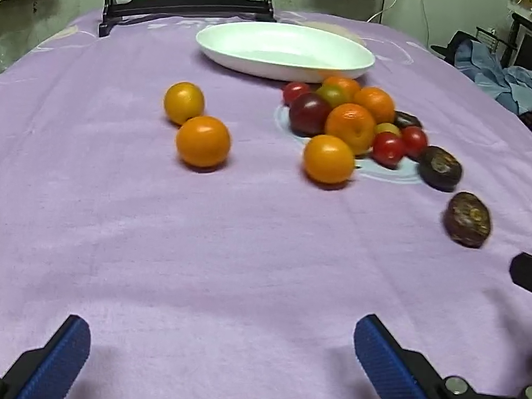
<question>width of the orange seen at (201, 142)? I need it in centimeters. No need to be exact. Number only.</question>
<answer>4</answer>
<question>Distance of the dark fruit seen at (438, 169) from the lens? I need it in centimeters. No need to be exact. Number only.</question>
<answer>23</answer>
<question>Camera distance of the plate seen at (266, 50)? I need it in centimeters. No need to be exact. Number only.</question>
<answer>45</answer>
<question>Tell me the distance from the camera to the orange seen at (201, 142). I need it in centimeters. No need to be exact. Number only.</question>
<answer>22</answer>
